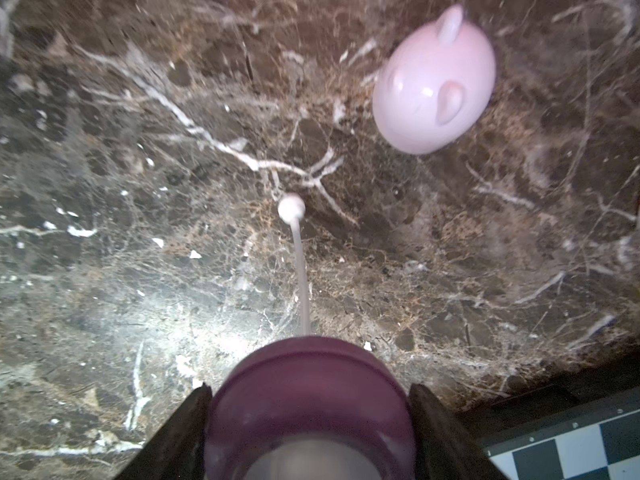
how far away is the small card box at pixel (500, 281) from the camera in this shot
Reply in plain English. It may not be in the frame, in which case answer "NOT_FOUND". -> NOT_FOUND
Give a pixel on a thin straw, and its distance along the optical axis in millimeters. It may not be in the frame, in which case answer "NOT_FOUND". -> (301, 282), 206 millimetres
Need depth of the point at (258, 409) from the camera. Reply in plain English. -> The camera is separated from the point at (258, 409) by 68 millimetres.
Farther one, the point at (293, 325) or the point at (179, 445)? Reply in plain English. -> Comparing the point at (179, 445) and the point at (293, 325), the more distant object is the point at (293, 325).
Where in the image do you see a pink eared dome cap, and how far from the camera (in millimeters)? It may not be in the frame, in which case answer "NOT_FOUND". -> (434, 83), 153 millimetres
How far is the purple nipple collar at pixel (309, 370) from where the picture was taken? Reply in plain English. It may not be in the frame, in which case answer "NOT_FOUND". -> The camera sees the purple nipple collar at pixel (309, 370) at a depth of 73 millimetres.
